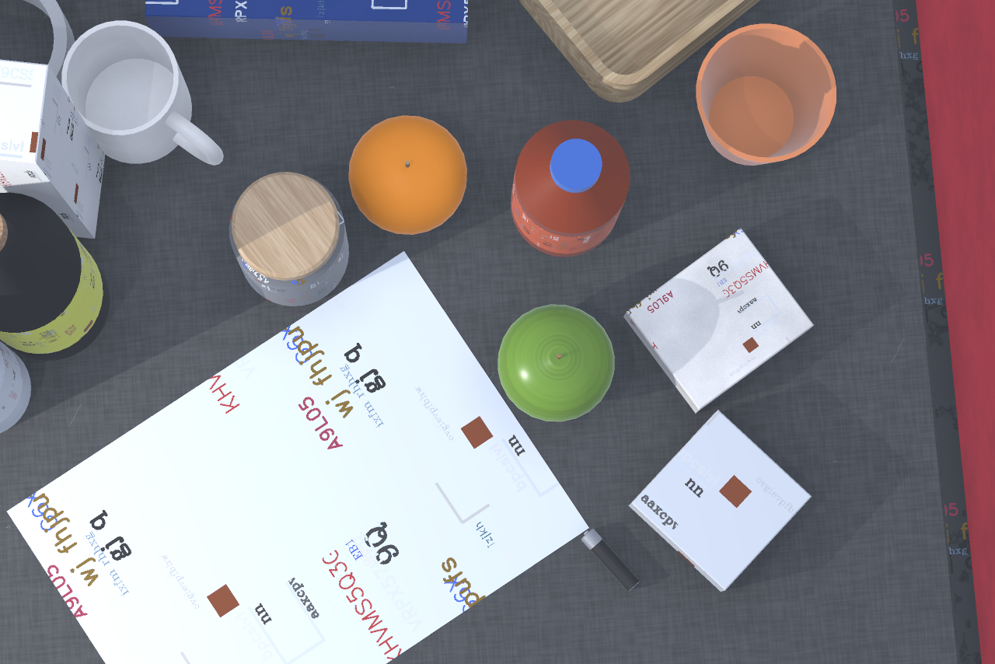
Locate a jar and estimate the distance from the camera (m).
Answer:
[289,239], 1.691 m

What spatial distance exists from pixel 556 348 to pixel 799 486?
176mm

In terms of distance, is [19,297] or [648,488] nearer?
[19,297]

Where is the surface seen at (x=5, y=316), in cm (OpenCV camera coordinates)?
(-27.6, -0.8, 160.6)

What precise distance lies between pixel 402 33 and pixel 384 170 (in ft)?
0.340

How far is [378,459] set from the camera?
1.797 meters

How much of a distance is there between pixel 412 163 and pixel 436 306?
0.106 m

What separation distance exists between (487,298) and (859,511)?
269 millimetres

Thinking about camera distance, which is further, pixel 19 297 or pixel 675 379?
pixel 675 379

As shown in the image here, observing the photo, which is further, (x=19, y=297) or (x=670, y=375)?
(x=670, y=375)

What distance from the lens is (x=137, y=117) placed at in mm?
1814

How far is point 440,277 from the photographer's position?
1811 millimetres

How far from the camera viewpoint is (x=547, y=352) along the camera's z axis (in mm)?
1740

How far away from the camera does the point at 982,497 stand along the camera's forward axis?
8.336ft

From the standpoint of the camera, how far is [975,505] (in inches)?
101.54

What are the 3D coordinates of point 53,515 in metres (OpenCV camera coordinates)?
(-0.277, 0.115, 1.788)

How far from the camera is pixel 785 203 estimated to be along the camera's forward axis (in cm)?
182.2

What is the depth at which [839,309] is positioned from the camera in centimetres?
181.5

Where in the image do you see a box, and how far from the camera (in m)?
[717, 320], 1.785 m
